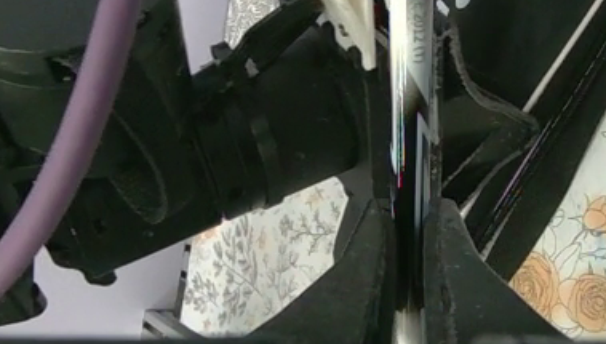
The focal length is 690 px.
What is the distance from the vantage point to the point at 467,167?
11.94 inches

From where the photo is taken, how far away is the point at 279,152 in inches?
9.94

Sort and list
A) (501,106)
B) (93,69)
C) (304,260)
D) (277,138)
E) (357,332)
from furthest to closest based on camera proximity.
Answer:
1. (304,260)
2. (501,106)
3. (277,138)
4. (93,69)
5. (357,332)

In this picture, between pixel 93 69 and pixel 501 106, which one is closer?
pixel 93 69

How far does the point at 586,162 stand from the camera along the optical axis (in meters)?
0.32

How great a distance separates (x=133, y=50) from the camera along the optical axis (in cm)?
18.6

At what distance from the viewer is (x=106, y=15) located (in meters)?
0.17

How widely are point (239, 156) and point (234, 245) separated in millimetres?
414

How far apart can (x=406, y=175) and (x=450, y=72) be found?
142mm

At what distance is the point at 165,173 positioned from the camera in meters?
0.23

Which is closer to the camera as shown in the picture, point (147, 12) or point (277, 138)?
point (147, 12)

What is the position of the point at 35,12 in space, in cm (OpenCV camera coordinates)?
(-6.5, -4.0, 18.1)

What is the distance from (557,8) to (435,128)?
215 mm

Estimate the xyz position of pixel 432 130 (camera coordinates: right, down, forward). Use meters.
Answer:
(0.023, -0.007, 0.121)

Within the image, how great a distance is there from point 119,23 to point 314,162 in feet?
0.34

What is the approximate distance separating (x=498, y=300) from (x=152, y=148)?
0.485 ft

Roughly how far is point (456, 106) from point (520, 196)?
3.38 inches

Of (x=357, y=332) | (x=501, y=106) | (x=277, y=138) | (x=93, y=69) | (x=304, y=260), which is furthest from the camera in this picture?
(x=304, y=260)

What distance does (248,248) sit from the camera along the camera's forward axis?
24.65 inches

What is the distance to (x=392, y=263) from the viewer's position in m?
0.10

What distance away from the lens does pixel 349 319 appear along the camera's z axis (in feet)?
0.28

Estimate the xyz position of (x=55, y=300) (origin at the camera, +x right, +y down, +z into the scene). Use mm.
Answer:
(-258, 134, 794)

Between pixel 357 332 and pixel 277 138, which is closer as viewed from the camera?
pixel 357 332
